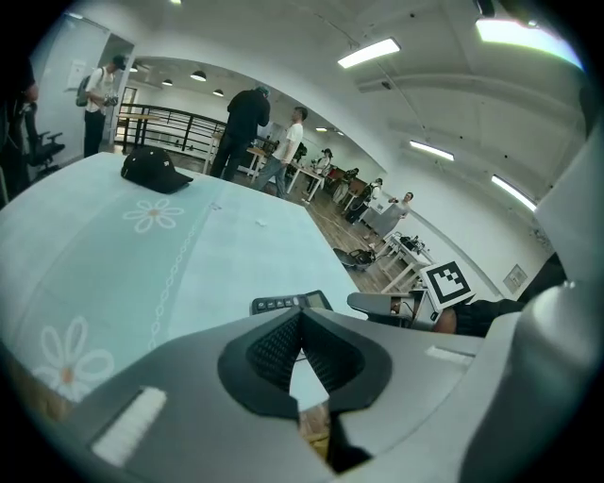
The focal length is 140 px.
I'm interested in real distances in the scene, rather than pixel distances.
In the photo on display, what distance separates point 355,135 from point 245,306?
4.71m

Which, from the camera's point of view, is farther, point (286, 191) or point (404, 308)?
point (286, 191)

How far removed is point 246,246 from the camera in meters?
0.36

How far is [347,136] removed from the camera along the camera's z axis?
3388mm

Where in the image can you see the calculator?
[291,303]

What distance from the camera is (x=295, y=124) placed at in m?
1.83

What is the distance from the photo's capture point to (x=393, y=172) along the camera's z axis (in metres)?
4.40

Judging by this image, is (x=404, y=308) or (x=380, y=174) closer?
(x=404, y=308)

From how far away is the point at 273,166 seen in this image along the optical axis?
209.7cm

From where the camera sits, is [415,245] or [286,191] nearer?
[415,245]

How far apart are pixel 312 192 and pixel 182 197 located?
143.21 inches

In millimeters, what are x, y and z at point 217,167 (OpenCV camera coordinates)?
(-1347, -1137, 1918)

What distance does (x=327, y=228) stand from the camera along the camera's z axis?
3015 millimetres

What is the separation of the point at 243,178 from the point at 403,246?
10.848 feet

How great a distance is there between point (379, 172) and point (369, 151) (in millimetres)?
1270

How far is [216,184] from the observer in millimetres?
540

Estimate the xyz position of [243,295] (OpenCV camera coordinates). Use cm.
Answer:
(-11.3, 10.9, 25.2)

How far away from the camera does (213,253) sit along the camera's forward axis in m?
0.29
